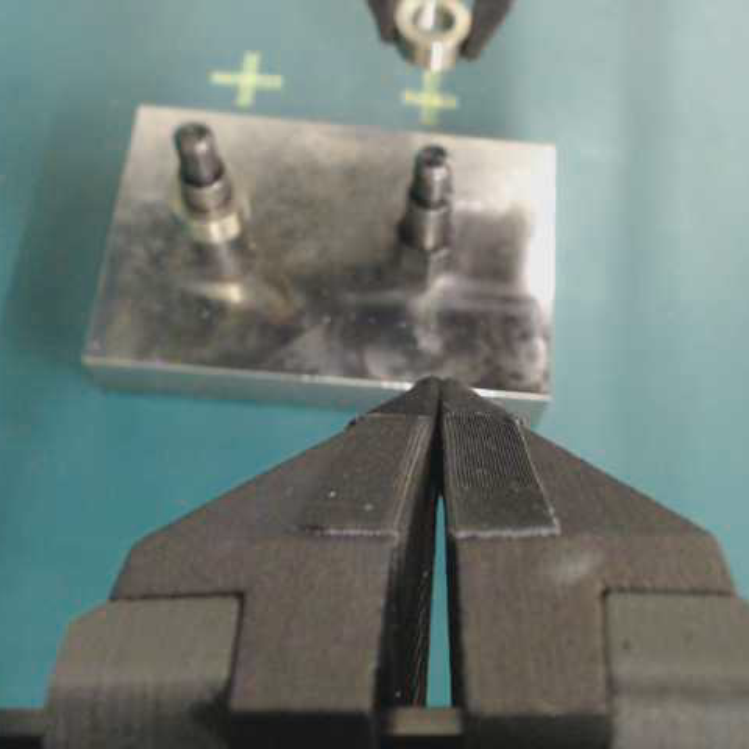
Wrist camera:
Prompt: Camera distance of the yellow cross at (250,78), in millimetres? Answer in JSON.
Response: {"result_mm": 390}

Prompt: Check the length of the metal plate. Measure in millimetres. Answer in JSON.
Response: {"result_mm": 149}

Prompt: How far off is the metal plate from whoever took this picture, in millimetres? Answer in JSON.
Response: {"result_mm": 327}

